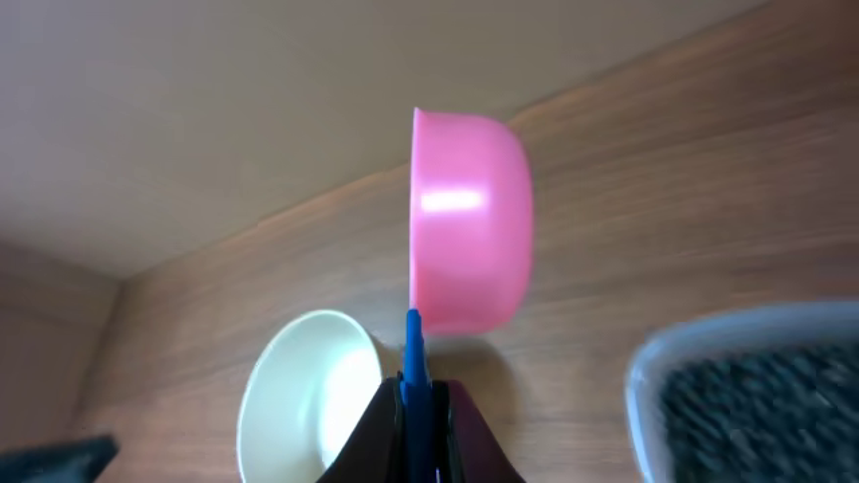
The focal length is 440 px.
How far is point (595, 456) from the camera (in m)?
0.317
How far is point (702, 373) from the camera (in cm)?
26.9
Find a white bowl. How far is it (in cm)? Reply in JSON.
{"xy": [314, 381], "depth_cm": 43.7}
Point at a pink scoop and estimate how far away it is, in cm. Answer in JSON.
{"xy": [473, 205], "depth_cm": 10.7}
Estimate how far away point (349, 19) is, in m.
0.405
